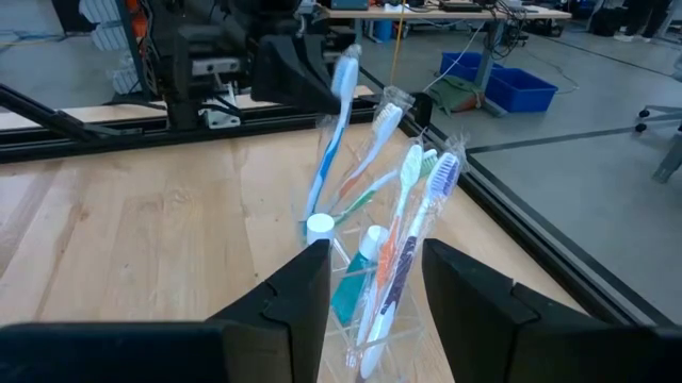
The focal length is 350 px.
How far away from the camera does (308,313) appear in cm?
7.0

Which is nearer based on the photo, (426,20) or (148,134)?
(148,134)

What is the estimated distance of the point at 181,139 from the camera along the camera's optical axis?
1.797ft

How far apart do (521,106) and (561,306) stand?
316.3cm

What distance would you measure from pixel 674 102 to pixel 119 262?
175.50 inches

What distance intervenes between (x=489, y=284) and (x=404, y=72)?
3458 millimetres

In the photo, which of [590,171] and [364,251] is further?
[590,171]

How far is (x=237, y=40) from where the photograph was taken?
0.908 ft

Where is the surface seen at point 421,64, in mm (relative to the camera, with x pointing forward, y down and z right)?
(3507, -1322, 805)

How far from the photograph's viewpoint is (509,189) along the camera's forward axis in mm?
1953

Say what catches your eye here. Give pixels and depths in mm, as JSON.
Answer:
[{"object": "cup", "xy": [357, 318], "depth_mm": 267}, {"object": "toothbrushes", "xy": [402, 266], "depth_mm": 250}]

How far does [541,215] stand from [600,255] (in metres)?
0.313

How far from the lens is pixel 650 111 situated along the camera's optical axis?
2882 mm

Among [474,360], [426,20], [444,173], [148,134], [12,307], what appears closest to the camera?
[474,360]

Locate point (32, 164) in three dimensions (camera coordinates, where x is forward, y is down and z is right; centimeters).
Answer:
(48.5, -4.1, -44.6)

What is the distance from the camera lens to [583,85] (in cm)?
347.4

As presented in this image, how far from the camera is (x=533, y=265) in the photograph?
1.246ft

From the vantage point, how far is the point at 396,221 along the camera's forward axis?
0.255 meters
